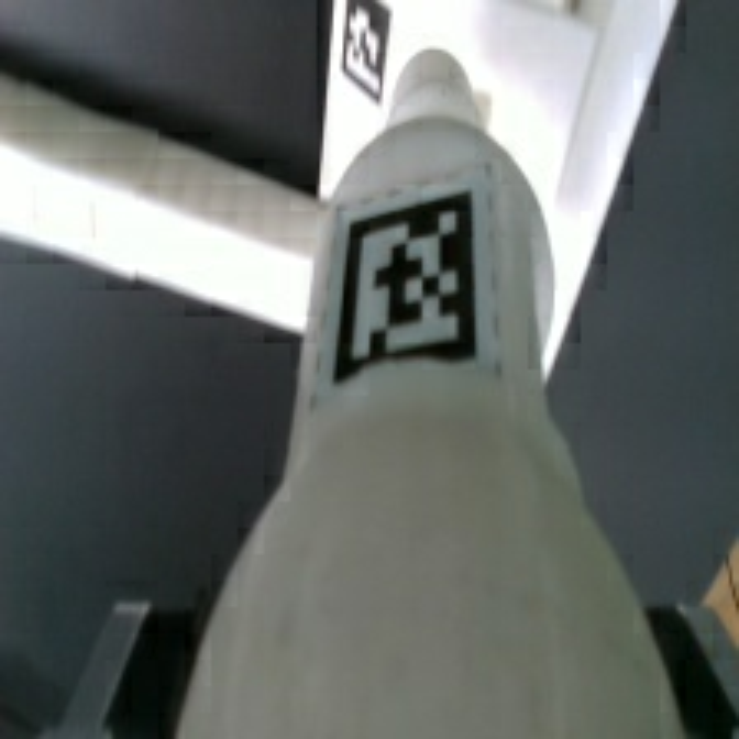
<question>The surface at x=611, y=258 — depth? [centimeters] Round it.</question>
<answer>~24 centimeters</answer>
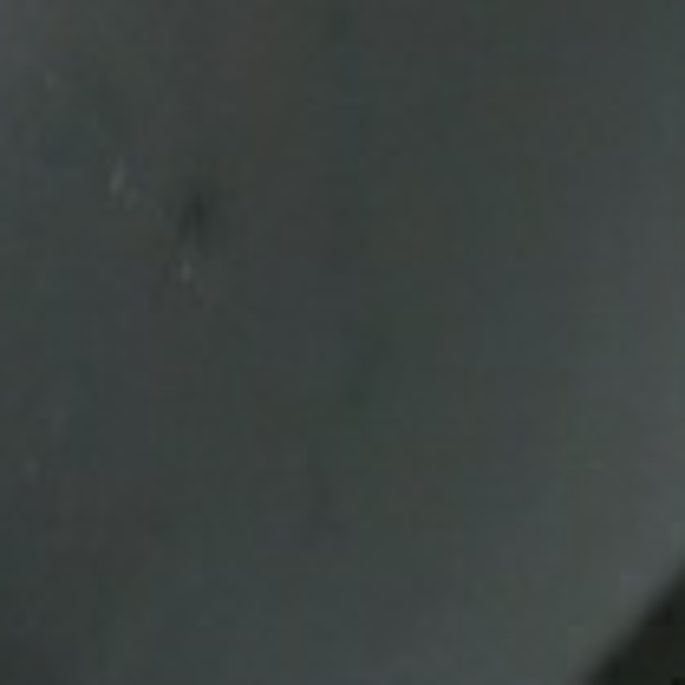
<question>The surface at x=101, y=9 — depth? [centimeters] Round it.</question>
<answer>~19 centimeters</answer>
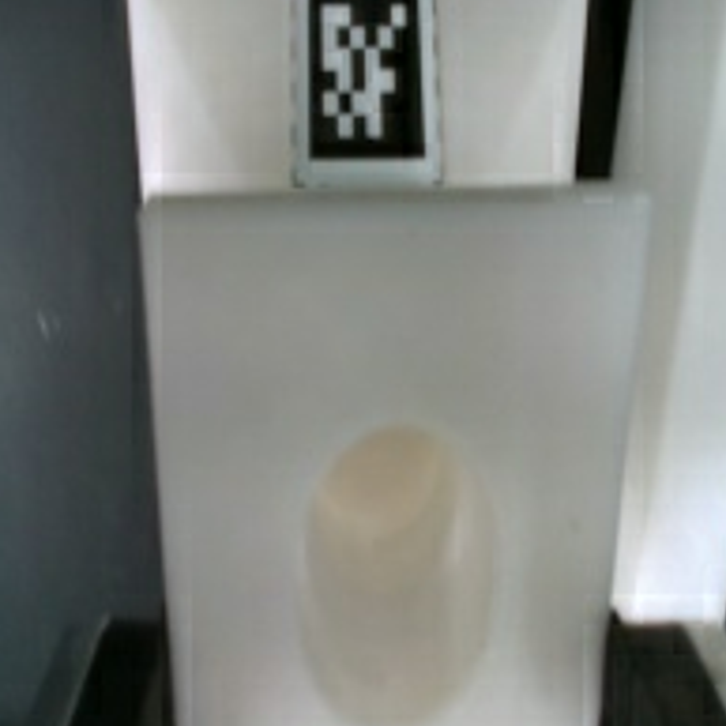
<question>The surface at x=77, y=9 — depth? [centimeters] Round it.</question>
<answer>~11 centimeters</answer>
